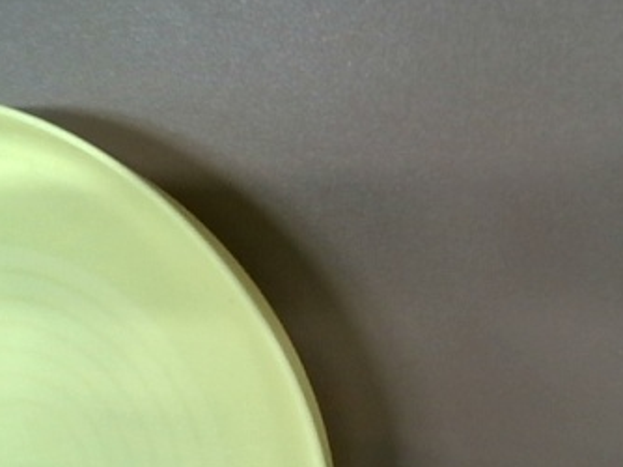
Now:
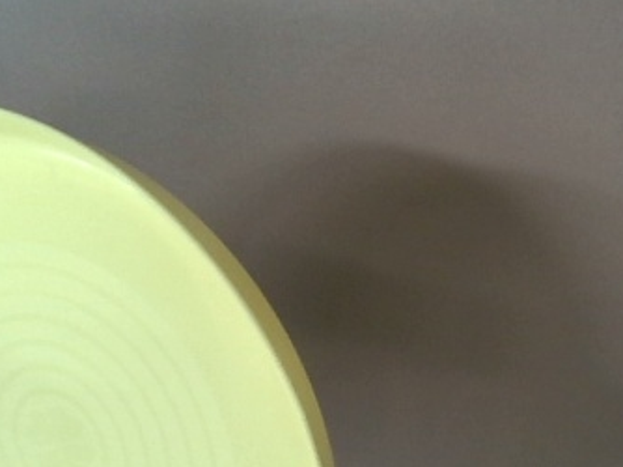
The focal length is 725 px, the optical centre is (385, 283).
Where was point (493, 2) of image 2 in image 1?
out of view
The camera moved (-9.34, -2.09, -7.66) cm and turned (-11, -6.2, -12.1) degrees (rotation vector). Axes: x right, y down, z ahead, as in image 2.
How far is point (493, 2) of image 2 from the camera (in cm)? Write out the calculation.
In image 1: out of view, so can't triangulate
Depth: about 22.9 cm
